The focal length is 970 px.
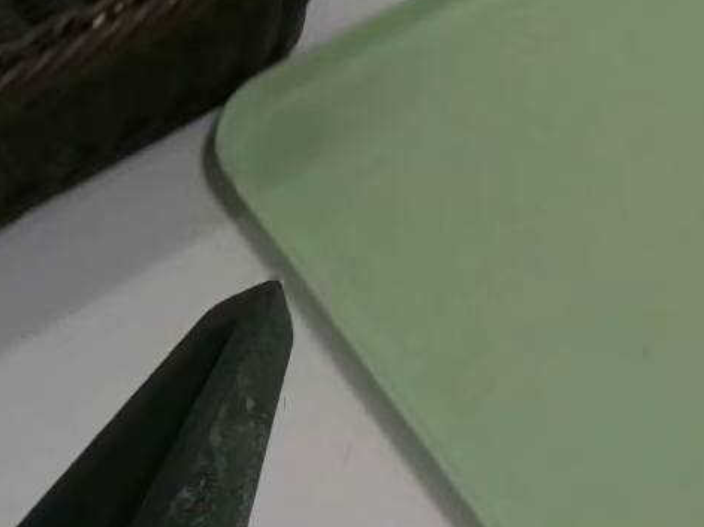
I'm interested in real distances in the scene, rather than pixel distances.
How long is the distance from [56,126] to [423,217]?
131 millimetres

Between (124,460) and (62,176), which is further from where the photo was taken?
(62,176)

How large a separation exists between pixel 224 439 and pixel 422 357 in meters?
0.250

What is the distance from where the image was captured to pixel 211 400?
104 millimetres

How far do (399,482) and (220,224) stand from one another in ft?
0.412

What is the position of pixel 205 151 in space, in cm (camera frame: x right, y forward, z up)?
(-5.5, 41.0, 4.3)

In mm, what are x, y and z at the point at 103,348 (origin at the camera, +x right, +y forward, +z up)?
(-86, 374, -32)

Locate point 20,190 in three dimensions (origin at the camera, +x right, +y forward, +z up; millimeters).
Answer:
(-117, 390, 25)

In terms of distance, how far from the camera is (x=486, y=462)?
330mm

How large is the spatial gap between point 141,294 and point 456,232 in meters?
0.119

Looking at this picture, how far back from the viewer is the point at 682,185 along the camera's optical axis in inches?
14.57

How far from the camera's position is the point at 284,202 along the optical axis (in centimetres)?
39.1

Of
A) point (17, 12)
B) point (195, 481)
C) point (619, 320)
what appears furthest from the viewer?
point (17, 12)

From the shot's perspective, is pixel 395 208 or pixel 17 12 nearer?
pixel 395 208

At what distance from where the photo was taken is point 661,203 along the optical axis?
0.368 m

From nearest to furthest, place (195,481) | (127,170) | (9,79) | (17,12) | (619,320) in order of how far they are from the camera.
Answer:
1. (195,481)
2. (9,79)
3. (619,320)
4. (127,170)
5. (17,12)

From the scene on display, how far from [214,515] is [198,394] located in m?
0.013

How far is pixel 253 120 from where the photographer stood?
0.410 metres

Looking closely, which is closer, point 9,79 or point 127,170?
point 9,79

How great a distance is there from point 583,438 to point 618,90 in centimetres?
15.3

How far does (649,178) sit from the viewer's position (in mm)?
374

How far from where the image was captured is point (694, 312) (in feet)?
1.131

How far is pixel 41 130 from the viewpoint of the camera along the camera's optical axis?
36.4 centimetres
